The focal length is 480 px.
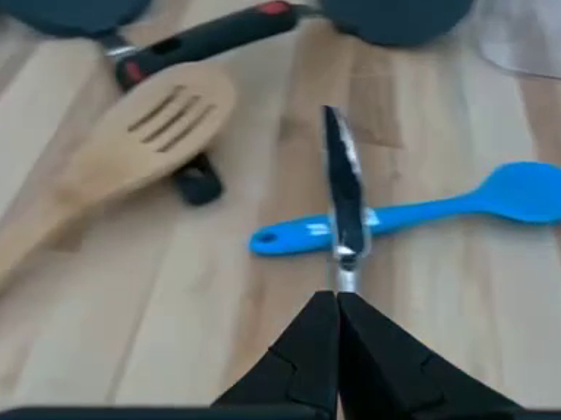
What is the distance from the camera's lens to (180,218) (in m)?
0.26

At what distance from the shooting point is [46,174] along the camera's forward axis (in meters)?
0.27

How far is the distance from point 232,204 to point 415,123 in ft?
0.47

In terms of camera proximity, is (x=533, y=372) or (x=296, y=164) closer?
(x=533, y=372)

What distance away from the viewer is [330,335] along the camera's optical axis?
78 mm

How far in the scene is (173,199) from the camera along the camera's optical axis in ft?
0.89

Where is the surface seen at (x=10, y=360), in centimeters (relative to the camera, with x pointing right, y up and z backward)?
(-11.9, -6.7, -21.0)

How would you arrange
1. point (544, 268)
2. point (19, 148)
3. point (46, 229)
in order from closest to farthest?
point (46, 229) < point (544, 268) < point (19, 148)

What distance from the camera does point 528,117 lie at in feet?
1.11

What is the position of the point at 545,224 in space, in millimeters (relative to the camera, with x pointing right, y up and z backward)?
(159, -9, -280)

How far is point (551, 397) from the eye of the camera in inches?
8.54

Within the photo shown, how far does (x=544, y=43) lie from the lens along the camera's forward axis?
39.9 cm

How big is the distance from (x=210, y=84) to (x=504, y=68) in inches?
9.35

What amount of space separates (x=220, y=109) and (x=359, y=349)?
0.22 m

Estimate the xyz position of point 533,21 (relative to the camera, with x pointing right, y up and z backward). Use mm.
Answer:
(224, 167, -420)

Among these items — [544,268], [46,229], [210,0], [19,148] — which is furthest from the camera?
[210,0]

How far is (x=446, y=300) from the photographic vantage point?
0.24 m

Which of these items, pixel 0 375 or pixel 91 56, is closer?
pixel 0 375

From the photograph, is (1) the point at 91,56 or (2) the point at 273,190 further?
(1) the point at 91,56

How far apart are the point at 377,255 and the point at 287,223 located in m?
0.05

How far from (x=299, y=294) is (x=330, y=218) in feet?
0.14

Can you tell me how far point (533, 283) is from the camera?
10.01 inches

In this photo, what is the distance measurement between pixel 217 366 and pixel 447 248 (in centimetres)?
14.1
